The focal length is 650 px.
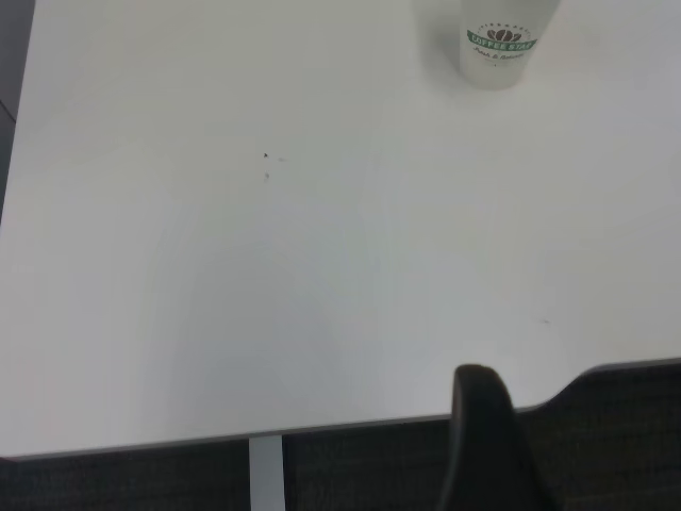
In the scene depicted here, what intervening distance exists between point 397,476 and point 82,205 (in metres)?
0.962

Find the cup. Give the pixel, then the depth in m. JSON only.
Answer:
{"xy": [499, 44], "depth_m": 0.535}

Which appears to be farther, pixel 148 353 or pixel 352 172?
pixel 352 172

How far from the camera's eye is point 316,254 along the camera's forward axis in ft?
1.718

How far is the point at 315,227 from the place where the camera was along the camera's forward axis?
1.754ft

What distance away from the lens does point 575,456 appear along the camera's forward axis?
1323 millimetres

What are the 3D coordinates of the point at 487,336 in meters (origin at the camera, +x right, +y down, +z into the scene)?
(0.105, 0.056, 0.492)

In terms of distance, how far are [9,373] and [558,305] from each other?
0.415 metres

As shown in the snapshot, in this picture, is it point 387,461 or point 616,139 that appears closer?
point 616,139

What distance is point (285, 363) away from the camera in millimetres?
486

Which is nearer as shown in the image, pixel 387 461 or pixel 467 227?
pixel 467 227

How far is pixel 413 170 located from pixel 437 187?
0.086ft

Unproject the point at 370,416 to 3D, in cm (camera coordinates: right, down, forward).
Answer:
(1.6, 11.0, 46.7)

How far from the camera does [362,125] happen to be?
0.578 metres

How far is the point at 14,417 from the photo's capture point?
473 millimetres

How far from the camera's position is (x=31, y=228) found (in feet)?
1.769

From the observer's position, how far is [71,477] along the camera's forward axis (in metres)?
1.340

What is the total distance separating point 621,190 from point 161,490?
1.112 m
